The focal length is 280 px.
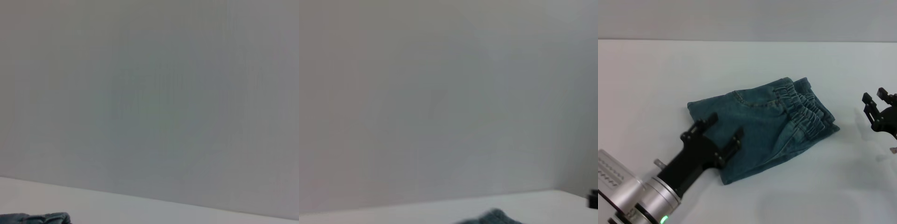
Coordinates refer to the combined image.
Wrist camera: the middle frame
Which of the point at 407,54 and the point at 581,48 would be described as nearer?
the point at 407,54

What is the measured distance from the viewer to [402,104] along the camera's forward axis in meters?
0.499

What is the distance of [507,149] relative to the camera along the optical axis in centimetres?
66.8

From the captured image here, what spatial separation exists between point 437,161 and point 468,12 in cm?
29.8

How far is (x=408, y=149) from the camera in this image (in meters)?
0.518

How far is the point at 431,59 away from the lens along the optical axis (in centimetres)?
51.9

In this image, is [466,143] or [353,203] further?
[466,143]

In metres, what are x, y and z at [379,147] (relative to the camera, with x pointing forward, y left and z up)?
(0.485, 0.112, -0.059)

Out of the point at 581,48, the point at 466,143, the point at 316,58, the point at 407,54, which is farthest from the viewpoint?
the point at 581,48

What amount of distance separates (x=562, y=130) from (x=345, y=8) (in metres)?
0.611

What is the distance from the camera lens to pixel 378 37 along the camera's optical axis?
0.462 meters

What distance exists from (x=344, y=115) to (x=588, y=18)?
0.691 meters

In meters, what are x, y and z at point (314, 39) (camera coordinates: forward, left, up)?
(0.412, 0.187, 0.107)

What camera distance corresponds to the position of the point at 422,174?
545 mm

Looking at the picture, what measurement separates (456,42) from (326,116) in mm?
270

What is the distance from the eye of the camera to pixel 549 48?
70.1 centimetres

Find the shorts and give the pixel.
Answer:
(495, 217)

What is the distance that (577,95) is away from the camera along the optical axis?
790 mm
